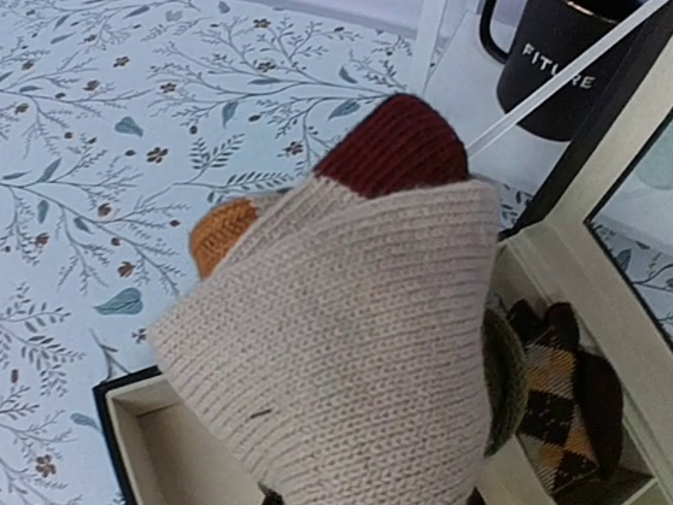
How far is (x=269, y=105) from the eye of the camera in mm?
387

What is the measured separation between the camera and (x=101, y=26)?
17.68 inches

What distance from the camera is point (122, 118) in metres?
0.375

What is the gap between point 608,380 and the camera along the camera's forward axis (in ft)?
0.688

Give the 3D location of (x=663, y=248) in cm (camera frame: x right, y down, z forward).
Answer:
(23.8, 0.0, 29.7)

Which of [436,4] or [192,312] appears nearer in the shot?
[192,312]

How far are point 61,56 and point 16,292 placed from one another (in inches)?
10.81

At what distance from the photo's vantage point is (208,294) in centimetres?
7.4

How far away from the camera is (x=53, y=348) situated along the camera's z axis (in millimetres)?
270

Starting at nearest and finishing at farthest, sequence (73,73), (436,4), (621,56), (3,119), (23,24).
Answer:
(436,4), (621,56), (3,119), (73,73), (23,24)

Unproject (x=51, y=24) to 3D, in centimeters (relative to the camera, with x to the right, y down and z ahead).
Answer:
(-33.6, -25.7, 45.3)

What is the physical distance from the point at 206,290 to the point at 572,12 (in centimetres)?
28.4

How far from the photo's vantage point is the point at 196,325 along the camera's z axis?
7.4 cm

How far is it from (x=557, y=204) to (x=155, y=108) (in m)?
0.323

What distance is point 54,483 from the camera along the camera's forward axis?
0.228m

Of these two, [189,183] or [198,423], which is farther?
[189,183]

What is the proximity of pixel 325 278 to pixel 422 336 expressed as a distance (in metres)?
0.016

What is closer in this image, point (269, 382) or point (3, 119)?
point (269, 382)

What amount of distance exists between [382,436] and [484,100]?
34.6 cm

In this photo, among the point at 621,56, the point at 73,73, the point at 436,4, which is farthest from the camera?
the point at 73,73

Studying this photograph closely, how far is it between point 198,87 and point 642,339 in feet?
1.269

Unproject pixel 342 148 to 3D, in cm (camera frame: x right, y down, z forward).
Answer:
(0.1, -1.9, 8.5)

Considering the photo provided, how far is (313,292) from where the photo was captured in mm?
69
